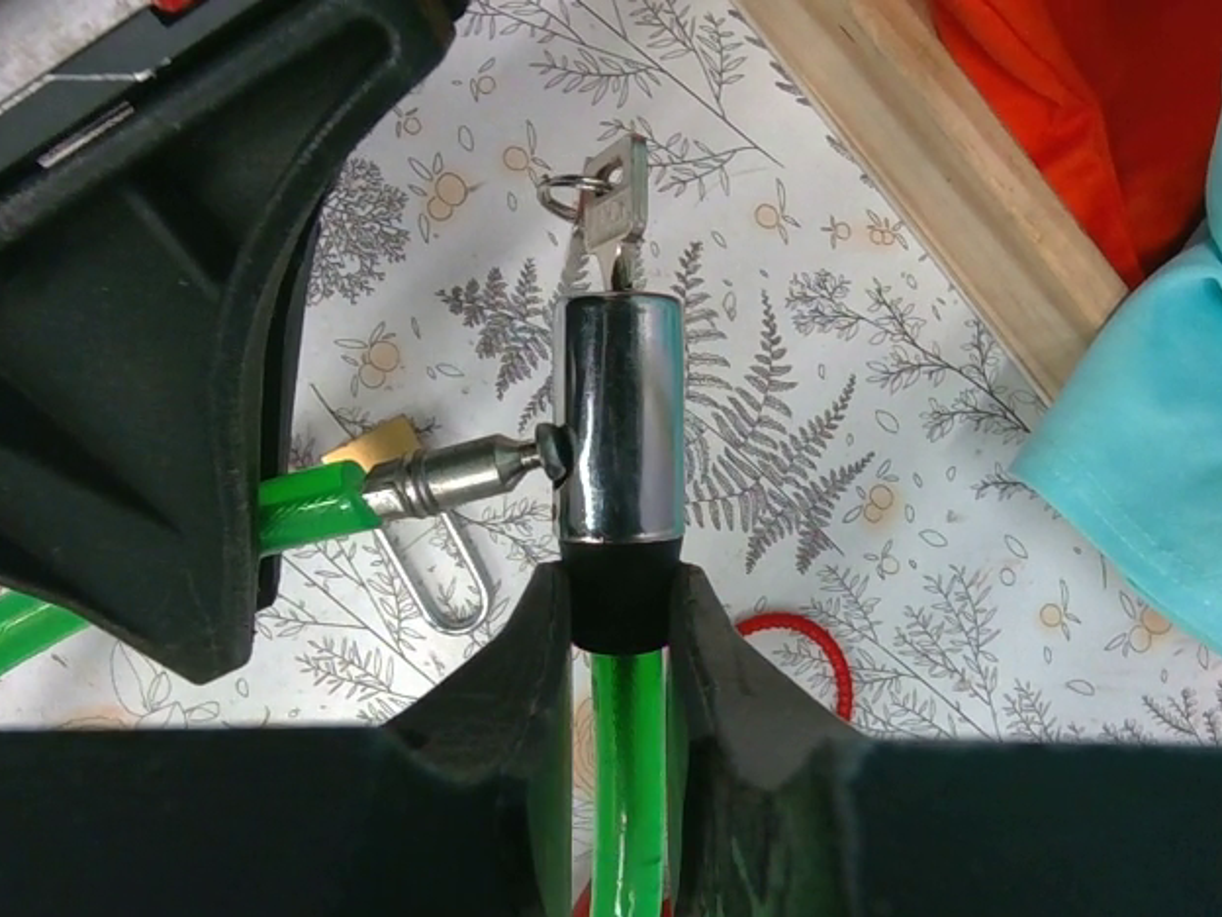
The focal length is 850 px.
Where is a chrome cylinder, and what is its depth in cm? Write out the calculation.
Pixel: (623, 328)
Opposite edges: (620, 292), (620, 543)
Size in the image = 543 − 292 = 251 px
True size ≈ 3.9 cm
Depth = focal length × true size ÷ size in the image = 850 × 3.9 ÷ 251 = 13.2 cm
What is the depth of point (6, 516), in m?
0.122
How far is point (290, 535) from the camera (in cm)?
14.0
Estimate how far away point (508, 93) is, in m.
0.283
